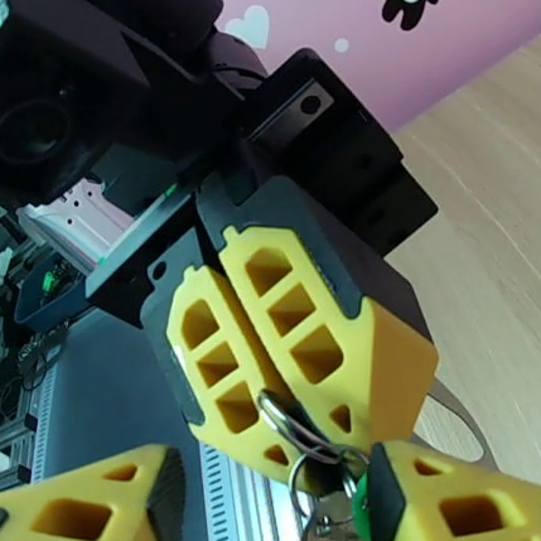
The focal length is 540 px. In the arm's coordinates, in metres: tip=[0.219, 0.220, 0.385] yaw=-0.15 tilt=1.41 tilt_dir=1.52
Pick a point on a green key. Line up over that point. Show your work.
Green key: at (361, 503)
Spot straight below the gripper: (313, 488)
Offset right in the picture ≈ 0.009 m
Offset up in the picture ≈ -0.004 m
Picture right, in the arm's axes = (cos(yaw), sin(yaw)) = (cos(-0.15), sin(-0.15)) = (0.989, -0.149)
Picture up, in the arm's axes = (-sin(yaw), cos(yaw)) = (0.149, 0.989)
Move = offset right * picture right + offset up * picture up = 0.009 * (0.989, -0.149) + (-0.004) * (0.149, 0.989) = (0.008, -0.005) m
New position = tip + move = (0.219, 0.220) + (0.008, -0.005) = (0.227, 0.215) m
Distance to move = sqrt(0.008^2 + (-0.005)^2) = 0.009 m
Lined up to begin with (within 0.02 m)? 0.009 < 0.02, so yes
